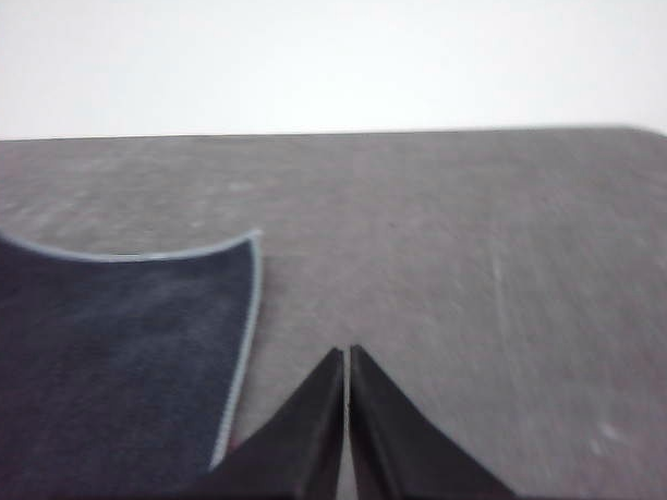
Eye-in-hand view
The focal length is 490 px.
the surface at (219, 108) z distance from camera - 710mm.
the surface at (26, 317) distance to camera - 365mm.
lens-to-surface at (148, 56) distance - 679mm.
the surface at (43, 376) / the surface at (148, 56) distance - 508mm.
